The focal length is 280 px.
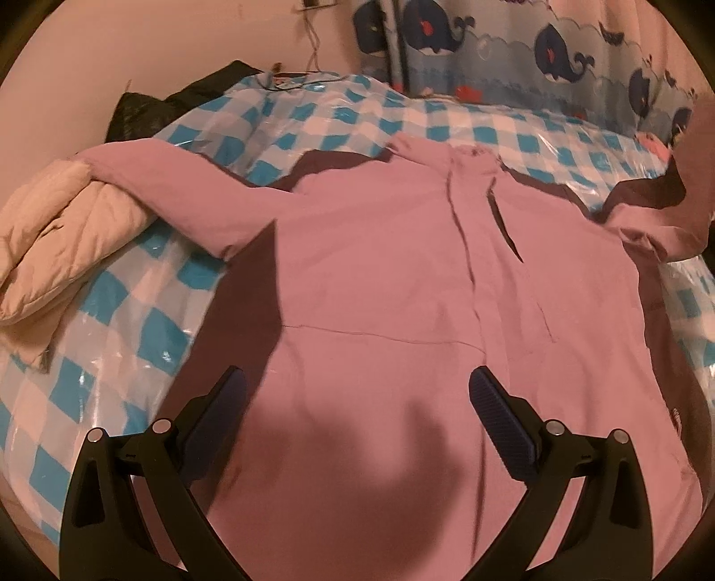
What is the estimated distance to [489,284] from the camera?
0.795 feet

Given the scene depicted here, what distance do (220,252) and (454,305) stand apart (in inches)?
9.44

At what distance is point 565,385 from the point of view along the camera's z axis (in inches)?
6.29

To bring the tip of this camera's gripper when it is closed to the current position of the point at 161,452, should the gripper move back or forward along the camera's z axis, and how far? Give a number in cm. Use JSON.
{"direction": "back", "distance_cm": 8.0}

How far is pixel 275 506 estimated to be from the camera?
0.477 feet

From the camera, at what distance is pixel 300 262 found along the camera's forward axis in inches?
10.63

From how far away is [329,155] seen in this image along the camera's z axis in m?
0.376

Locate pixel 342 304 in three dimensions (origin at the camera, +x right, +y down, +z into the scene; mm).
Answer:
(-11, 11, 241)

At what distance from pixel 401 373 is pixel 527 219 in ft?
0.866

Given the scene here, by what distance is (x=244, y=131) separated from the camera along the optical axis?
41.0 centimetres

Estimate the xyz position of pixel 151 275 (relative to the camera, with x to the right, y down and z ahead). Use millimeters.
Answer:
(-237, -19, 256)

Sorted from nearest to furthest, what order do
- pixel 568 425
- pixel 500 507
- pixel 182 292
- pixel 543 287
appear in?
pixel 500 507 < pixel 568 425 < pixel 543 287 < pixel 182 292

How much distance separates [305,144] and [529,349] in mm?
491

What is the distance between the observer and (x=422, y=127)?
0.489m

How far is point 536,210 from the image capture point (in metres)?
0.310

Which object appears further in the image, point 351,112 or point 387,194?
point 351,112

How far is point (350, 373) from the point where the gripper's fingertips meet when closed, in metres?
0.075

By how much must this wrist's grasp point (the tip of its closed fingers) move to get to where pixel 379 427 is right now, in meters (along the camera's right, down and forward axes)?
(0.016, 0.057, 0.041)

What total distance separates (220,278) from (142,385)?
0.143 meters

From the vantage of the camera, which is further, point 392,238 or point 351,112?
point 351,112

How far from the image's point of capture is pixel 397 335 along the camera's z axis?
215mm

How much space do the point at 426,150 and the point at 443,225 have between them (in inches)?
7.00

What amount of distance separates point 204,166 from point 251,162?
0.176m

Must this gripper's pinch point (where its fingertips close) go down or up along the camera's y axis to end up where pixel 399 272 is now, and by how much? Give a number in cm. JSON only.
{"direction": "up", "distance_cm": 5.3}

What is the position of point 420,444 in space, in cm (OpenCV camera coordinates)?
(4.3, 10.1, 15.9)

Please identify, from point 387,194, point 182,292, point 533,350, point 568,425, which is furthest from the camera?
point 387,194

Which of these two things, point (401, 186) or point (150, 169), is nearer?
point (150, 169)
